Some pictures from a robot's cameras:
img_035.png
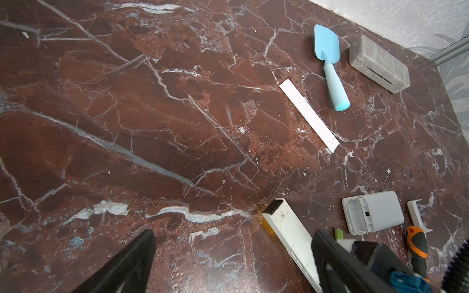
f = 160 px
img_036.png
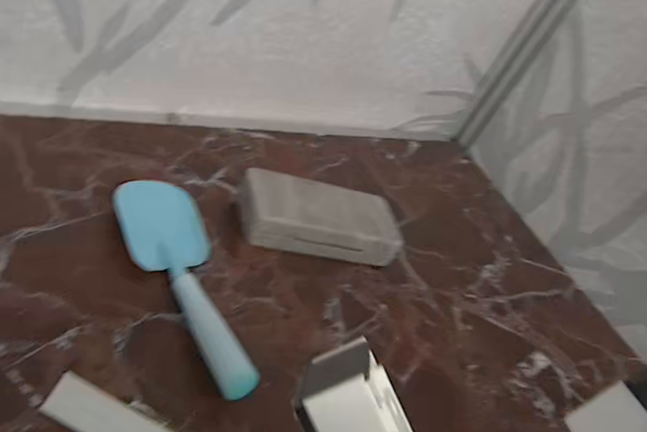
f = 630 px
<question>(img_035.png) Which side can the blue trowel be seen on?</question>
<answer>Right.</answer>
